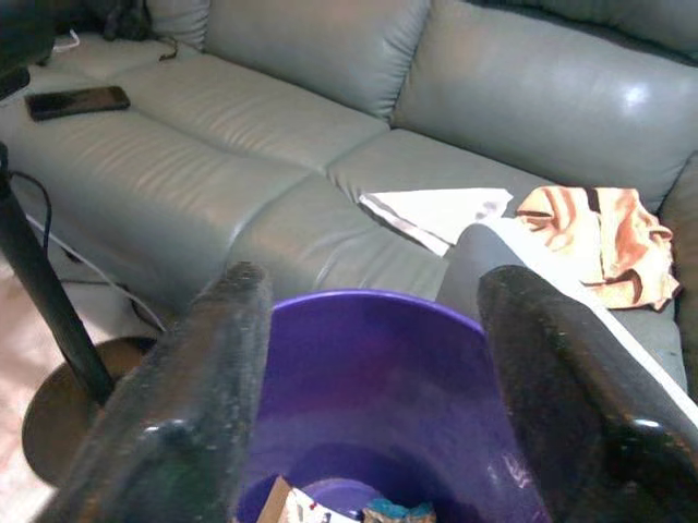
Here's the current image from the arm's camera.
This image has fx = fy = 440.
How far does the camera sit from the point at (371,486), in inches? 20.0in
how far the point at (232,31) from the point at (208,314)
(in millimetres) 1114mm
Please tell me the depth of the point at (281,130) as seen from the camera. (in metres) 0.823m
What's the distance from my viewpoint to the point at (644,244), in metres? 0.614m
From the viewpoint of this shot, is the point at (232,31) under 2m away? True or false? true
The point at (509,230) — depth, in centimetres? 33.8cm
